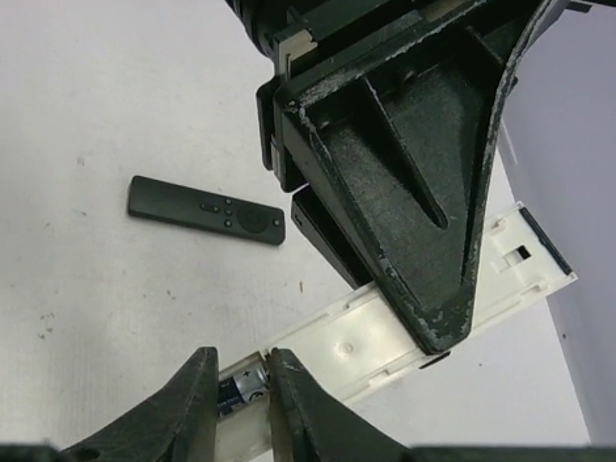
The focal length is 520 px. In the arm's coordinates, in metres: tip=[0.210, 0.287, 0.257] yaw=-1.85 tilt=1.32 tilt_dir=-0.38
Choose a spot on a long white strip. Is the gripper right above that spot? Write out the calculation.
Long white strip: at (354, 345)
Where the gripper would land: (241, 364)
Gap right in the image ≈ 0.029 m
Gap up in the image ≈ 0.004 m
Image right, in the arm's axes = (cos(yaw), sin(yaw)) = (cos(-1.85), sin(-1.85)) = (-0.276, -0.961)
Image up, in the arm's axes = (-sin(yaw), cos(yaw)) = (0.961, -0.276)
Move = gap right × image right + gap up × image up = 0.029 × (-0.276, -0.961) + 0.004 × (0.961, -0.276) = (-0.004, -0.029) m
New position = tip + move = (0.210, 0.287) + (-0.004, -0.029) = (0.206, 0.258) m
Length of the move = √((-0.004)² + (-0.029)²) = 0.029 m
Lined up (within 0.02 m)? 0.029 ≥ 0.02, so no
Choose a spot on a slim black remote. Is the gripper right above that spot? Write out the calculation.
Slim black remote: at (159, 201)
Where the gripper would land: (241, 364)
Gap right in the image ≈ 0.018 m, ignoring height (the point only appears left of the landing spot because of the viewpoint)
Gap up in the image ≈ 0.224 m
Image right, in the arm's axes = (cos(yaw), sin(yaw)) = (cos(-1.85), sin(-1.85)) = (-0.276, -0.961)
Image up, in the arm's axes = (-sin(yaw), cos(yaw)) = (0.961, -0.276)
Move = gap right × image right + gap up × image up = 0.018 × (-0.276, -0.961) + 0.224 × (0.961, -0.276) = (0.210, -0.079) m
New position = tip + move = (0.210, 0.287) + (0.210, -0.079) = (0.420, 0.208) m
Length of the move = √(0.210² + (-0.079)²) = 0.224 m
Lined up (within 0.02 m)? 0.224 ≥ 0.02, so no
